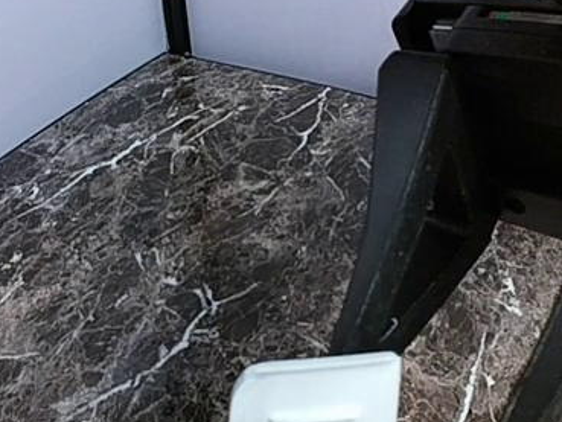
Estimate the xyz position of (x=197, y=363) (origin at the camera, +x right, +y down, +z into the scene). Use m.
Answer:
(-0.062, 0.117, 0.385)

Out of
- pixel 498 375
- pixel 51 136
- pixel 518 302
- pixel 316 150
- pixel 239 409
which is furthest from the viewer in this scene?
pixel 51 136

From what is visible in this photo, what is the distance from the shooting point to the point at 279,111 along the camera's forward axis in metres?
0.67

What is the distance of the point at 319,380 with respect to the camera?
9.6 cm

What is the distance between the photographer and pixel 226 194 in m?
0.54

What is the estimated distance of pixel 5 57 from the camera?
59.7 centimetres

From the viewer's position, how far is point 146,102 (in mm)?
696

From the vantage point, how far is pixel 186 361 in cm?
38.5

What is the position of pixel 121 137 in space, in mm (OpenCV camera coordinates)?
(-200, -91, 628)

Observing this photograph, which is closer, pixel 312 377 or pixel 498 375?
pixel 312 377

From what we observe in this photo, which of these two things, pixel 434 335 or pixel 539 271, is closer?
pixel 434 335

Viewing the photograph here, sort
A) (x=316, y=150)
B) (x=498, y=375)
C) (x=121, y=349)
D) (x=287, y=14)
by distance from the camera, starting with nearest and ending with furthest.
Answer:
(x=498, y=375)
(x=121, y=349)
(x=316, y=150)
(x=287, y=14)

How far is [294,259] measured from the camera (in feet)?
1.54

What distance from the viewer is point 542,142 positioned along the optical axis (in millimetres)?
126

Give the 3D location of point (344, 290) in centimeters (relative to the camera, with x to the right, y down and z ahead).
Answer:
(5.5, 6.7, 44.0)

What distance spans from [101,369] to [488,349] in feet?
1.00

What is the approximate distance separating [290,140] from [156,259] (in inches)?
9.09

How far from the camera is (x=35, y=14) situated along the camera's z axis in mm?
619

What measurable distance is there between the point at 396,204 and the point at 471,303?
35.0 centimetres

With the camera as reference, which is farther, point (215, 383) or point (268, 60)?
point (268, 60)

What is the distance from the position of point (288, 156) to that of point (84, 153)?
250 mm

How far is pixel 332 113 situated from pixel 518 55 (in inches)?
22.32

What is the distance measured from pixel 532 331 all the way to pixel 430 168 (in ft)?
1.15
